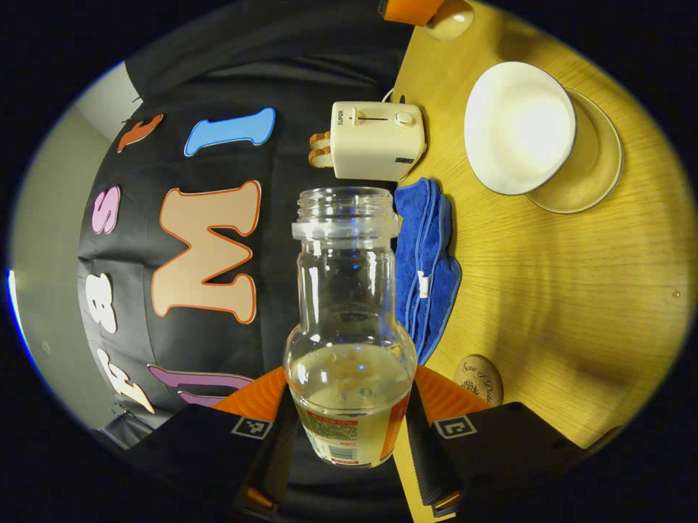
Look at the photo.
In this photo, of the spot at x=229, y=186 and the folded blue cloth at x=425, y=269, the one closer to the camera is the folded blue cloth at x=425, y=269.
Between the spot at x=185, y=253 and the spot at x=361, y=245, the object deeper in the scene is the spot at x=185, y=253.
Of the pair the spot at x=386, y=370 and the spot at x=265, y=165, the one farther out is the spot at x=265, y=165.
